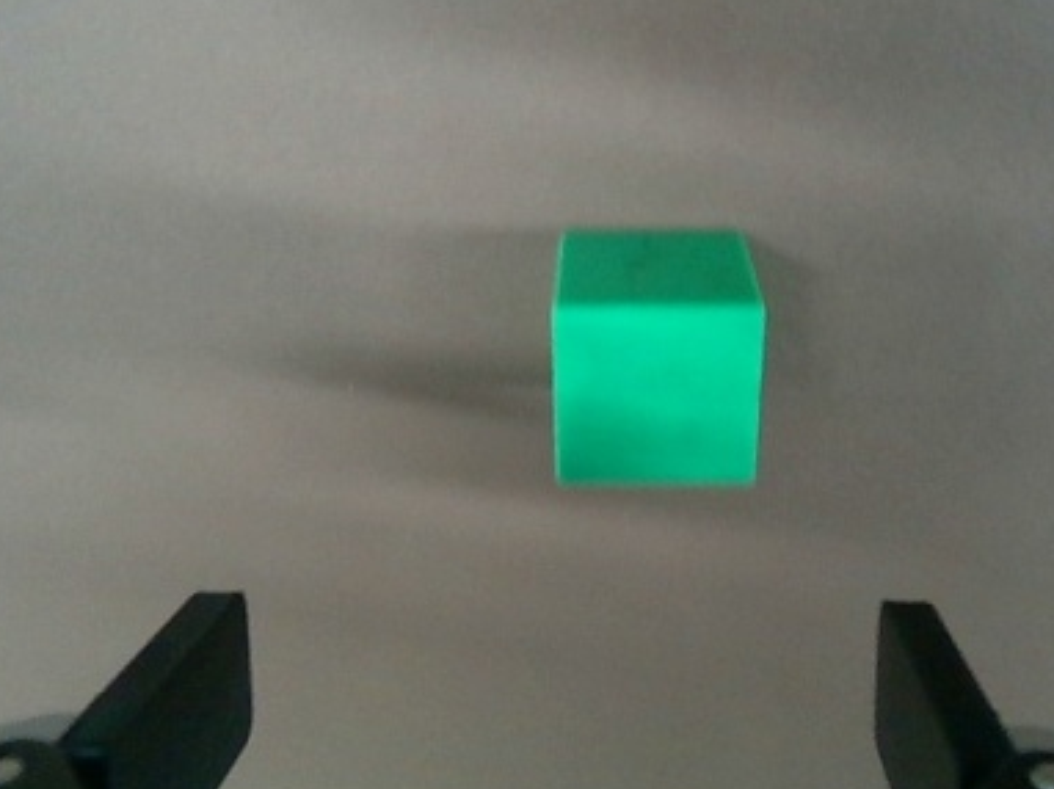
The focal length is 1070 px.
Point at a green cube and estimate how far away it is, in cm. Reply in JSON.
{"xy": [658, 318], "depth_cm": 16.7}
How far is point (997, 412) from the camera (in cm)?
22.1
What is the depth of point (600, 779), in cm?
26.3
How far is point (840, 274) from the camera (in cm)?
20.9
